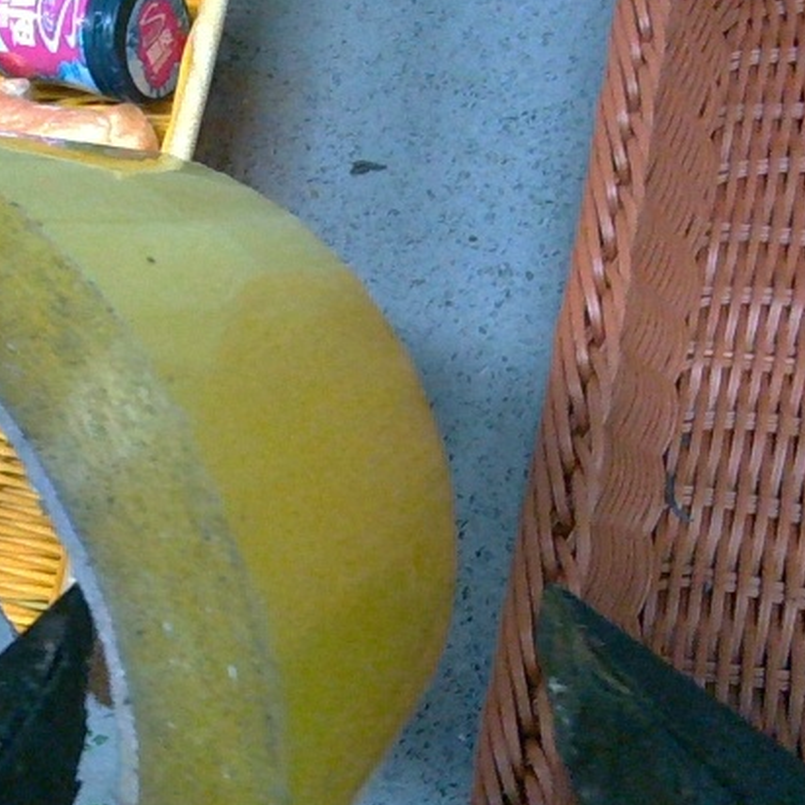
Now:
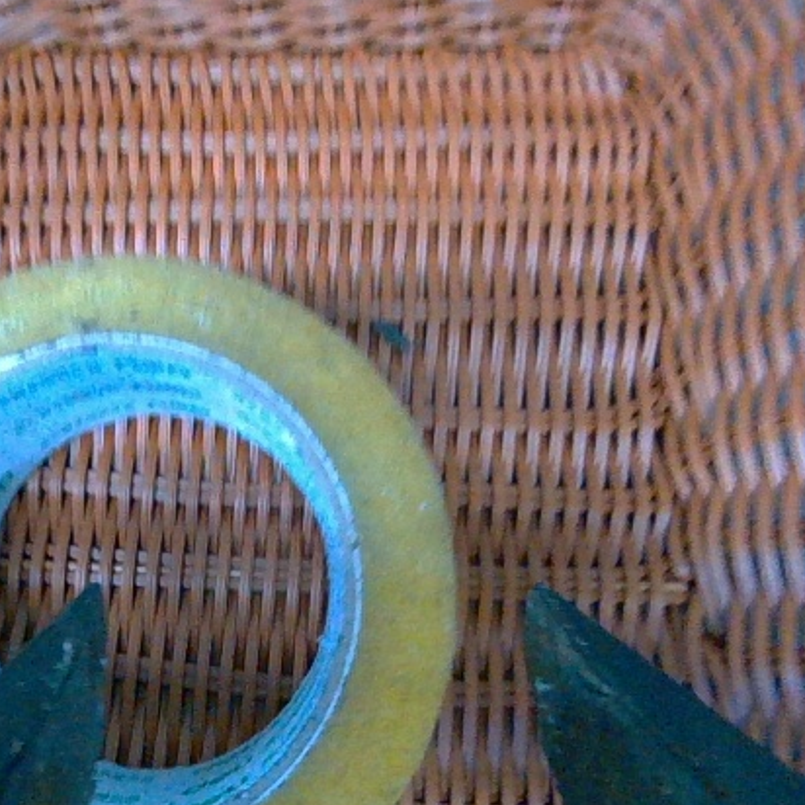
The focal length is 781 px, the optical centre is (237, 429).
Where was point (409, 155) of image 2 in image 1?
out of view
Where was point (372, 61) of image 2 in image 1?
out of view
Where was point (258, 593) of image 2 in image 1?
out of view
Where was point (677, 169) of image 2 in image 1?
out of view
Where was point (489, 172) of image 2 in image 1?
out of view
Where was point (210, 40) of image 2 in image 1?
out of view
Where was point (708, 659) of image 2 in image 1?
out of view
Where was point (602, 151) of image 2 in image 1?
out of view
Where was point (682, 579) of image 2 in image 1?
out of view
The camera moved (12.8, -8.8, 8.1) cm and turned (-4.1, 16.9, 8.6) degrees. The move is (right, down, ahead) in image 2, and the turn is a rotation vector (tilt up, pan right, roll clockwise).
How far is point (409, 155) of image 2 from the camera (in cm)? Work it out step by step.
Same point in image 1: out of view, so can't triangulate
Depth by eye ≈ 19.1 cm
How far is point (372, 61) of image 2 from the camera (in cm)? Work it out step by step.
Same point in image 1: out of view, so can't triangulate
Depth by eye ≈ 20.0 cm
